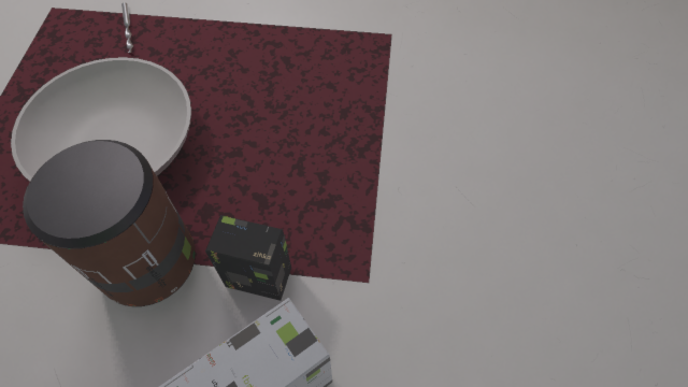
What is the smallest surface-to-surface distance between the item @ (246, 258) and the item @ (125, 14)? 24.3 centimetres.
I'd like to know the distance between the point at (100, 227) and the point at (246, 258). 8.6 centimetres.
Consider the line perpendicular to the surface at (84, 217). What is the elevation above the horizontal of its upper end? 90 deg.
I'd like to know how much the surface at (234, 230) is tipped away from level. 0 deg.
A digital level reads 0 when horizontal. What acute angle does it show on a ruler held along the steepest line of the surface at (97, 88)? 45 deg.
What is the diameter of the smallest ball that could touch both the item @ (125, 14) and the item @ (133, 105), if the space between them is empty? 4.4 centimetres.
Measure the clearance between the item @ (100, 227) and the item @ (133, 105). 0.9 centimetres.
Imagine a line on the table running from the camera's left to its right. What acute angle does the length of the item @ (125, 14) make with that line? 73 deg.
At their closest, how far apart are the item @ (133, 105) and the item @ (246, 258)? 8.2 centimetres.
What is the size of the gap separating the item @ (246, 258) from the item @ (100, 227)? 2.8 centimetres.
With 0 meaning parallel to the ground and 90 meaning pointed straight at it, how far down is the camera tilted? 60 deg.
